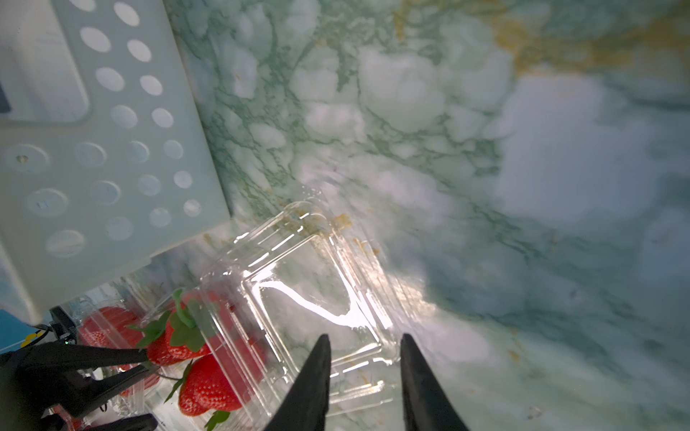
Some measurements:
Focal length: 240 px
How far are the gripper fingertips from the open container at pixel <309, 295>, in m? Return JSON.
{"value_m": 0.048}
